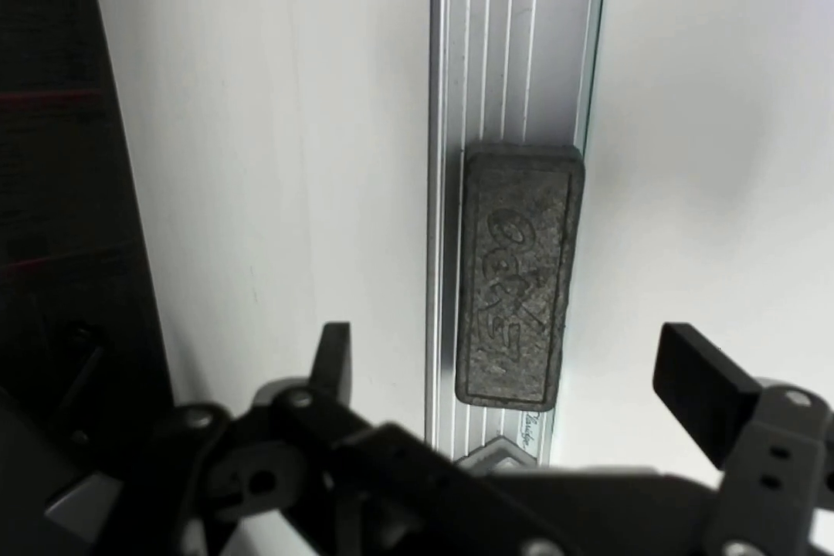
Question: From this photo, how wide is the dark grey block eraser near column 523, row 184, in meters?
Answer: The span of the dark grey block eraser near column 523, row 184 from edge to edge is 0.047 m.

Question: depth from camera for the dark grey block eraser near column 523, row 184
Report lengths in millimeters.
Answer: Measured from the camera, the dark grey block eraser near column 523, row 184 is 235 mm away.

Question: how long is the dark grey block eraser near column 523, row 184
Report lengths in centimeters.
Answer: In real life, the dark grey block eraser near column 523, row 184 is about 12.2 cm long.

